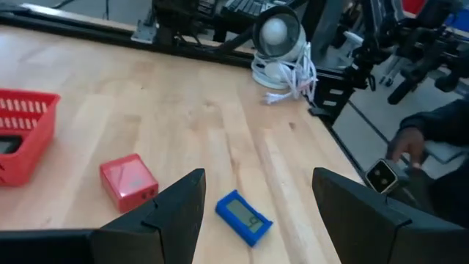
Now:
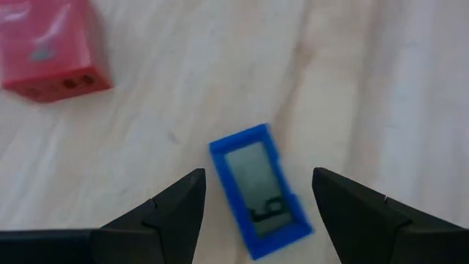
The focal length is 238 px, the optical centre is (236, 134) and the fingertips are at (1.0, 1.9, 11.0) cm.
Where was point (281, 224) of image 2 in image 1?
[259, 226]
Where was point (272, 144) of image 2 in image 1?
[241, 197]
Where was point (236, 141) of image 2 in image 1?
[227, 199]
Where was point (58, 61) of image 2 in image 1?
[141, 184]
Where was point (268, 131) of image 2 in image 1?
[238, 192]
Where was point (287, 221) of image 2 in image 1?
[261, 224]
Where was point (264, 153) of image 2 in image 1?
[240, 202]
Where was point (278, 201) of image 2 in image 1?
[254, 218]
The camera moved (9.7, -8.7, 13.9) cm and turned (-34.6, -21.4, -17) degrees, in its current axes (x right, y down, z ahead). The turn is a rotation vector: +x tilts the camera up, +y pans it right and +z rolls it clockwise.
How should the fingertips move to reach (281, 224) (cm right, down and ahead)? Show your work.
Same point in image 1: (259, 226)
Lens distortion: small
Without the rotation = (259, 226) rotated by (34.6, 21.4, 17) degrees = (346, 96)
Disparity in y = 96 - 224 = -128 px
Pixels from centre = 96 - 134 = -38 px
Depth = (focal length × move down - pixels from centre × move ahead) / disparity = (238 × (-8.7) - (-38) × 13.9) / (-128) = (-2070.6 - (-528.2)) / (-128) = -1542.4 / (-128) = 12.1 cm
Right of the camera = (x - centre x) × depth / focal length = (281 - 236) × 12.1 / 238 = 2.3 cm
Down from the camera = (y - centre y) × depth / focal length = (224 - 134) × 12.1 / 238 = 4.6 cm
Offset = (right, down, depth) - fingertips = (2.3, 4.6, 12.1) - (1.0, 1.9, 11.0) = (1.3, 2.7, 1.1) cm
Is that point where the fingertips would close? no
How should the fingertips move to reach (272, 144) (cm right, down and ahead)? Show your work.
Same point in image 1: (241, 197)
Lens distortion: small
Without the rotation = (241, 197) rotated by (34.6, 21.4, 17) degrees = (340, 62)
Disparity in y = 62 - 144 = -82 px
Pixels from centre = 62 - 134 = -72 px
Depth = (focal length × move down - pixels from centre × move ahead) / disparity = (238 × (-8.7) - (-72) × 13.9) / (-82) = (-2070.6 - (-1000.8)) / (-82) = -1069.8 / (-82) = 13.0 cm
Right of the camera = (x - centre x) × depth / focal length = (272 - 236) × 13.0 / 238 = 2.0 cm
Down from the camera = (y - centre y) × depth / focal length = (144 - 134) × 13.0 / 238 = 0.5 cm
Offset = (right, down, depth) - fingertips = (2.0, 0.5, 13.0) - (1.0, 1.9, 11.0) = (1.0, -1.4, 2.0) cm
Is that point where the fingertips would close? no
